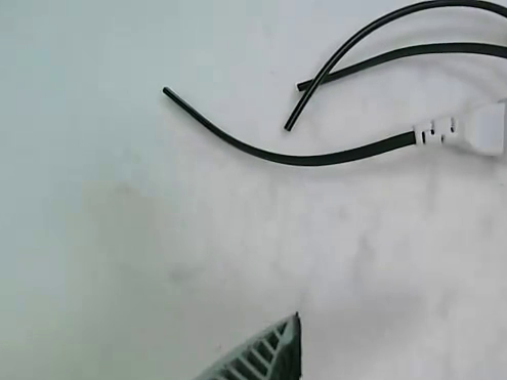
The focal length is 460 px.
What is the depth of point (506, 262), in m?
0.167
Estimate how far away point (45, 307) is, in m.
0.187
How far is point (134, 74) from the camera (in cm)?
20.9
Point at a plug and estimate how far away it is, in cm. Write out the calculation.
Position in the image: (486, 130)
Opposite edges: (481, 153), (484, 105)
Size in the image = √((484 - 481)² + (153 - 105)²) = 48 px
Actual size ≈ 1.7 cm
Depth = focal length × actual size / size in the image = 460 × 1.7 / 48 = 16.3 cm
